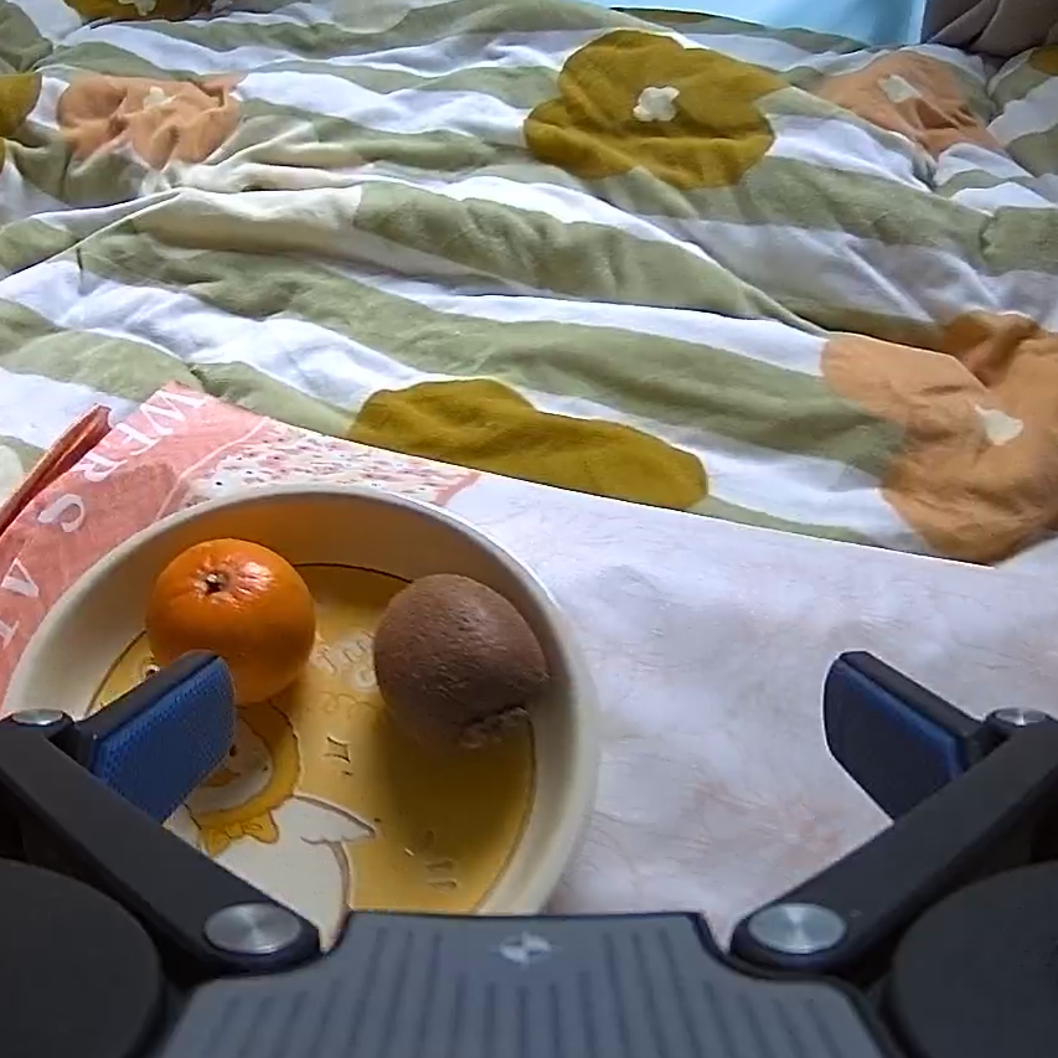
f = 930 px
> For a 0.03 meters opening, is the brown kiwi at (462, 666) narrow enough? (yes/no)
No
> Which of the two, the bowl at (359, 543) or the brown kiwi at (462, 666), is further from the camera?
The bowl
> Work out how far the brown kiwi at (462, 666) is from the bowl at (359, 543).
8.5 centimeters
